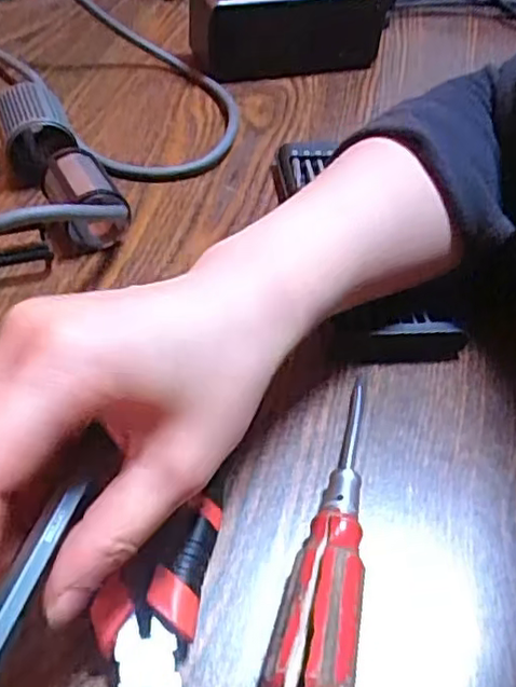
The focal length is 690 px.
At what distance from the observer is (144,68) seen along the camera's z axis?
486mm

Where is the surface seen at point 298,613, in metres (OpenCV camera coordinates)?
(0.012, 0.083, 0.215)

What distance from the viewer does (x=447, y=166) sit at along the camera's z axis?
0.291 metres

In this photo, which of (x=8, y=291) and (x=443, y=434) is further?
(x=8, y=291)

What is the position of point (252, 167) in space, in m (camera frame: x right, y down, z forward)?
(-0.004, -0.104, 0.406)

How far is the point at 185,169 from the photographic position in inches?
15.59

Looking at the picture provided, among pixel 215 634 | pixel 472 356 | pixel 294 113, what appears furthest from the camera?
pixel 294 113

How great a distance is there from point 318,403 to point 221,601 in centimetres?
9.6

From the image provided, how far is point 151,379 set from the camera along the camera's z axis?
0.595ft

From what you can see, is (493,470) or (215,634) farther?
(493,470)

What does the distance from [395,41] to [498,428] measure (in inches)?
15.14

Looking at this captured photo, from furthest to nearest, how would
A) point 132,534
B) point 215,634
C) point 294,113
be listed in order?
point 294,113 > point 215,634 > point 132,534

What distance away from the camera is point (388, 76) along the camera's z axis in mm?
503

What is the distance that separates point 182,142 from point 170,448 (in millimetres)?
272

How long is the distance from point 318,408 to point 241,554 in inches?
2.97

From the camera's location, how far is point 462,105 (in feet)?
1.021

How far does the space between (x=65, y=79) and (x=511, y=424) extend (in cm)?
35.4

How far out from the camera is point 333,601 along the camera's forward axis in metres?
0.216

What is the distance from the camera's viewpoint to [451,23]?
576 millimetres

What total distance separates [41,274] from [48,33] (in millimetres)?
253

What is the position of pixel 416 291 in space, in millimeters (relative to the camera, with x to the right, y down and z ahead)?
(71, -23, 311)

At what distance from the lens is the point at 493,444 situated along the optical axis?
0.952 ft

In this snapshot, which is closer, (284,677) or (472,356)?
(284,677)
